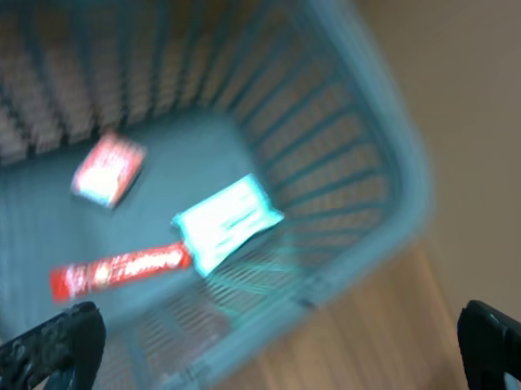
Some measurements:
Would the red sachet at (78, 280) survive a crop that discards everything to the left of the gripper?
=> no
Suppose the image is mirrored so that its left and right trade places. Is the red sachet at (78, 280) then on the right or left side?
=> right
